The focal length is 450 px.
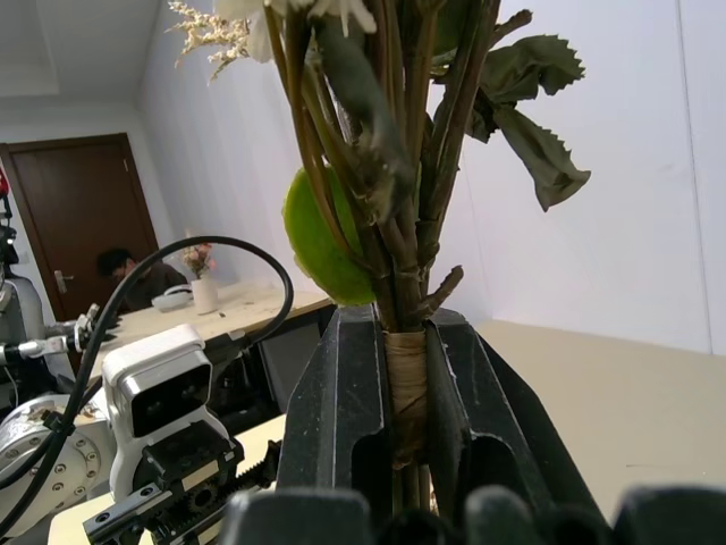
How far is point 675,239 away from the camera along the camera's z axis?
623 mm

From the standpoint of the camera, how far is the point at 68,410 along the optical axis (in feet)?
0.734

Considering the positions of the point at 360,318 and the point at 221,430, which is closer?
the point at 360,318

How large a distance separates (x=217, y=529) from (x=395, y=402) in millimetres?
214

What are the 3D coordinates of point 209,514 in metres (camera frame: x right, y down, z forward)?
(-0.077, 0.126, 0.230)

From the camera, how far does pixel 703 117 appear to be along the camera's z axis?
1.846ft

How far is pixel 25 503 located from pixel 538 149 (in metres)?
0.282

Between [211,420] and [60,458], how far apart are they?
3.81 inches

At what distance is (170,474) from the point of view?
0.216m

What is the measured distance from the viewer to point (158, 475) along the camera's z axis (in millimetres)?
220

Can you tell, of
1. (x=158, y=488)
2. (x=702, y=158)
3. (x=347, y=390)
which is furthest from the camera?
(x=702, y=158)

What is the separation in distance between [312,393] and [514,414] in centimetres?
3.0

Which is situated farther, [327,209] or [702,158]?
[702,158]

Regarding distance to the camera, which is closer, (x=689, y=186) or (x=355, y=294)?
(x=355, y=294)

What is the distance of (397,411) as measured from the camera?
0.077m

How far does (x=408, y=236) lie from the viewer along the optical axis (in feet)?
0.243

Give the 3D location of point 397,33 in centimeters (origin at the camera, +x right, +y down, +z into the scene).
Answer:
(0.6, -3.7, 7.0)

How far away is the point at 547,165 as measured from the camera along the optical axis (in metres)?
0.092

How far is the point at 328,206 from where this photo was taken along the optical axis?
0.073m

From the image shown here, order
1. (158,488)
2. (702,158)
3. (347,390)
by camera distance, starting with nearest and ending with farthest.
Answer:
1. (347,390)
2. (158,488)
3. (702,158)

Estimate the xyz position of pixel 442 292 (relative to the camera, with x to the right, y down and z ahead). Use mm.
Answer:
(16, 4, 86)

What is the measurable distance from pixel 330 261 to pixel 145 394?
0.180 m
